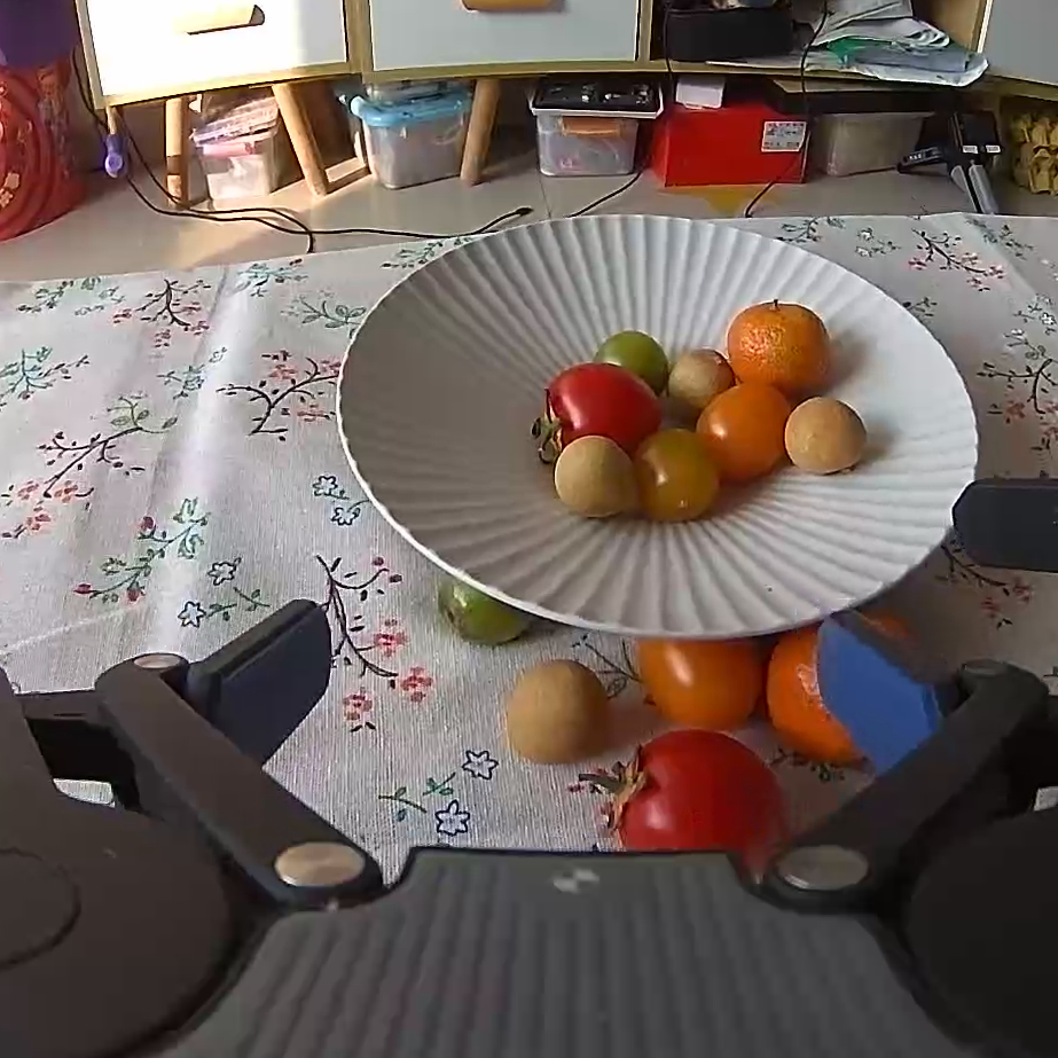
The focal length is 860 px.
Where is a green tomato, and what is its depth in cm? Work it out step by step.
Location: (635, 357)
Opposite edges: (607, 339), (669, 373)
Apparent size = sqrt((669 - 607)**2 + (373 - 339)**2) = 71 px
True size ~ 2.5 cm
Distance from the camera = focal length * true size / apparent size = 860 * 2.5 / 71 = 30.3 cm
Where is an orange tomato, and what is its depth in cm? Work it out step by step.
Location: (744, 429)
Opposite edges: (727, 390), (774, 471)
Apparent size = sqrt((774 - 727)**2 + (471 - 390)**2) = 94 px
True size ~ 3.1 cm
Distance from the camera = focal length * true size / apparent size = 860 * 3.1 / 94 = 28.4 cm
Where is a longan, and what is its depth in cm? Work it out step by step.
Location: (557, 710)
Opposite edges: (506, 711), (608, 711)
Apparent size = 608 - 506 = 102 px
True size ~ 2.6 cm
Distance from the camera = focal length * true size / apparent size = 860 * 2.6 / 102 = 21.9 cm
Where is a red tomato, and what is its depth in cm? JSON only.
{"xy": [601, 402], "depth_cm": 27.3}
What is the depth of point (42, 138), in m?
1.070
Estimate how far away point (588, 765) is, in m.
0.215
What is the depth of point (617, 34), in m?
1.065
